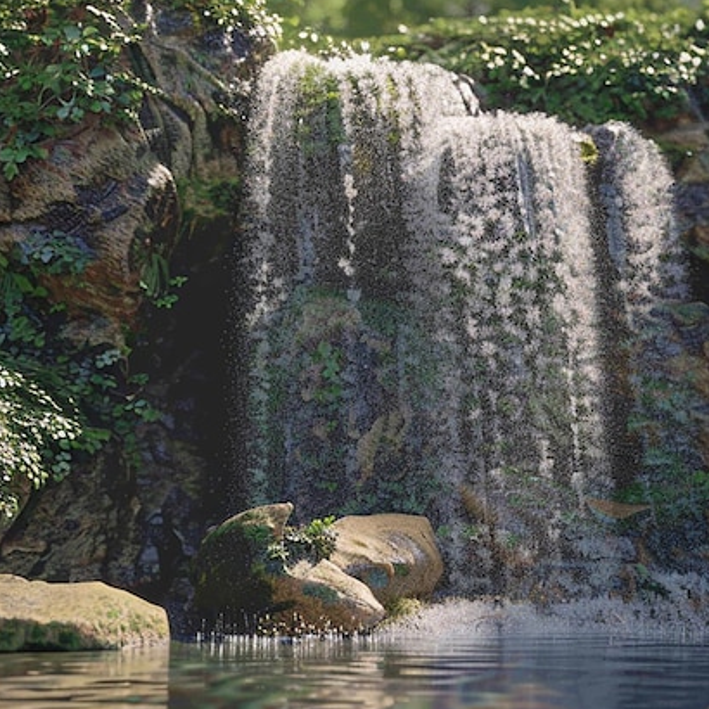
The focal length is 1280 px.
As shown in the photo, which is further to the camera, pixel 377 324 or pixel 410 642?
pixel 377 324

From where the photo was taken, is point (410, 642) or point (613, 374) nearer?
point (410, 642)

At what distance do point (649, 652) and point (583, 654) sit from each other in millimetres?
498

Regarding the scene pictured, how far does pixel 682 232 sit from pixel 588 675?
8.53 m

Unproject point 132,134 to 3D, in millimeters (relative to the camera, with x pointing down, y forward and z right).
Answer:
(-2283, 13376, -2298)

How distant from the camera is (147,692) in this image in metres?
6.53

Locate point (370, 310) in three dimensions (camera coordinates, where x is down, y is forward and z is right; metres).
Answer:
(-0.49, 14.20, 0.18)

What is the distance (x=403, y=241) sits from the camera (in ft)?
47.4

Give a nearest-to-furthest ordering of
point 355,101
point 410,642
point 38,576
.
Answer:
point 410,642
point 38,576
point 355,101

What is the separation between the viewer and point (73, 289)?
13.1 meters

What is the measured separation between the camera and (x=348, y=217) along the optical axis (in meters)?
14.6

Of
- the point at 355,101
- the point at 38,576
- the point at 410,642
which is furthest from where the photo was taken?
the point at 355,101

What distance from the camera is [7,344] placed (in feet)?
42.8

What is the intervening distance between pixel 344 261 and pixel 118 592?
18.4 feet

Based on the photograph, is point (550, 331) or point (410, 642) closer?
point (410, 642)

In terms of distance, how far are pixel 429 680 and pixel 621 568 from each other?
21.5 ft

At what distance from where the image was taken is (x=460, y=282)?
14.2m

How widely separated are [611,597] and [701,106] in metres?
6.45

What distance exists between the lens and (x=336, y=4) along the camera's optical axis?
3084 cm

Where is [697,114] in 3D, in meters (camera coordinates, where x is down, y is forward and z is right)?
(-2.93, 15.54, 4.19)

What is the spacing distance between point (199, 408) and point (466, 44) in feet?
20.3

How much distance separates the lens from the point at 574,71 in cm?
1614

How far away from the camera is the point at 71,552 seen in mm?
12702
